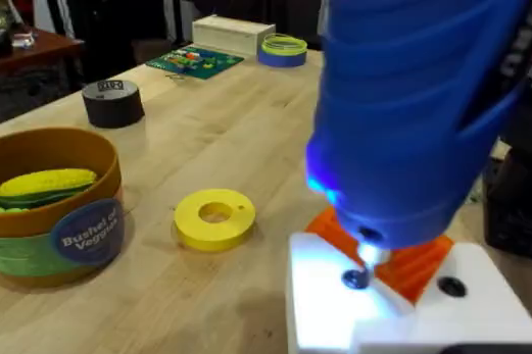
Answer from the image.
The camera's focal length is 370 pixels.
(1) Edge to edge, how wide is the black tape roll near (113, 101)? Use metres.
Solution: Maybe 0.084 m.
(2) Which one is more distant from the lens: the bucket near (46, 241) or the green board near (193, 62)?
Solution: Probably the green board.
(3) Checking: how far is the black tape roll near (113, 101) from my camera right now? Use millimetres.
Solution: Estimated at 562 mm.
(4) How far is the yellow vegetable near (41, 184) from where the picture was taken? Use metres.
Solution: The camera is 0.345 m from the yellow vegetable near (41, 184).
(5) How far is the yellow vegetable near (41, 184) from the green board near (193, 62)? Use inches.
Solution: Roughly 22.1 in.
